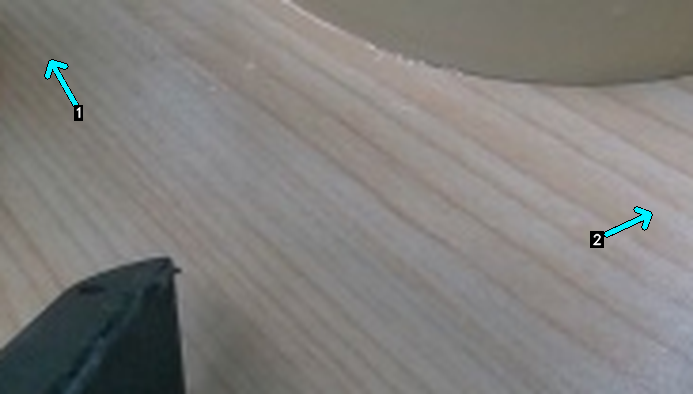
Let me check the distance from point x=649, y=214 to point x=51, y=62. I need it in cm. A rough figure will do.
10 cm or so.
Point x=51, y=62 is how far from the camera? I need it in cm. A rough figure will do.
Around 14 cm.
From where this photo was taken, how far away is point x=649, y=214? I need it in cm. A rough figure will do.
Around 11 cm.
